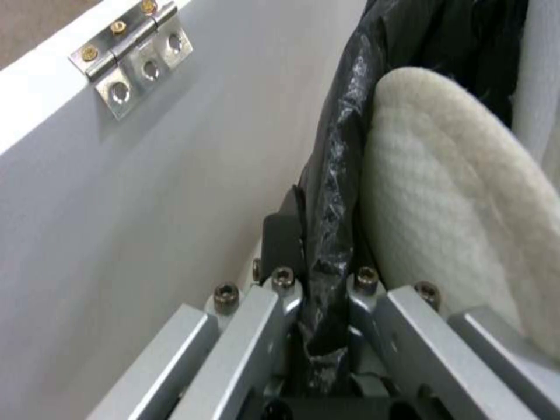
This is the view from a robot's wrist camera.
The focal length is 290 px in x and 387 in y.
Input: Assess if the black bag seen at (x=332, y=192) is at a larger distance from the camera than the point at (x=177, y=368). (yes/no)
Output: Yes
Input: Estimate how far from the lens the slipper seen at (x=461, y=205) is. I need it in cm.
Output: 8.9 centimetres
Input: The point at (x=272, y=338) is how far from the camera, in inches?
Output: 3.2 inches
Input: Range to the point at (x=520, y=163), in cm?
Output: 7.6 centimetres
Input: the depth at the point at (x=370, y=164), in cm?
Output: 12.4 centimetres
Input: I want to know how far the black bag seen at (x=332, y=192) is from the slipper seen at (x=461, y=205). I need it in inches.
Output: 1.6 inches
